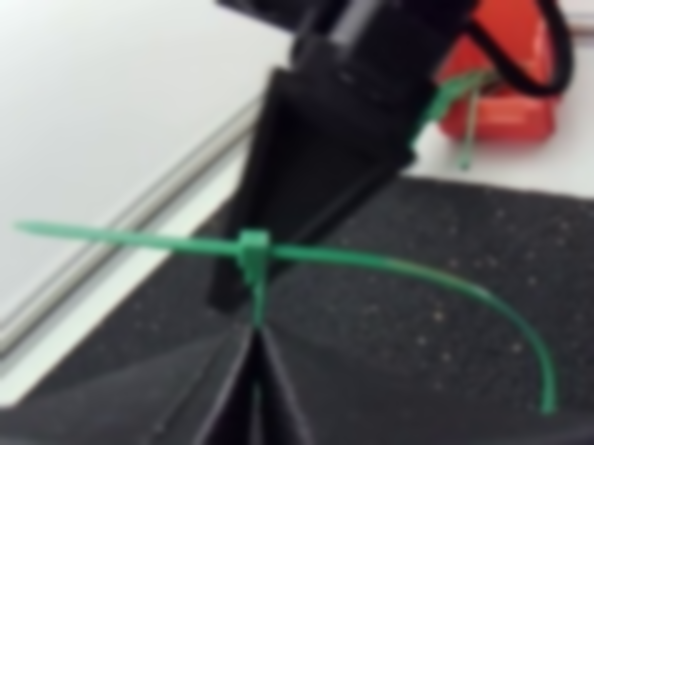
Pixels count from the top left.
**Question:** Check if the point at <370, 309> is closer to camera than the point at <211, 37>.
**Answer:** yes

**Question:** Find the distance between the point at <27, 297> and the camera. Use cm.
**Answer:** about 60.4 cm

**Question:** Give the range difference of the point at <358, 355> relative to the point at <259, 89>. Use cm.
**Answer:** about -44.6 cm

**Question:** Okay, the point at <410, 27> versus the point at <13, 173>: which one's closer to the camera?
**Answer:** the point at <410, 27>

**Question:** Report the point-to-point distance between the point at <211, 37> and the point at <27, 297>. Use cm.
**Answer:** about 45.6 cm

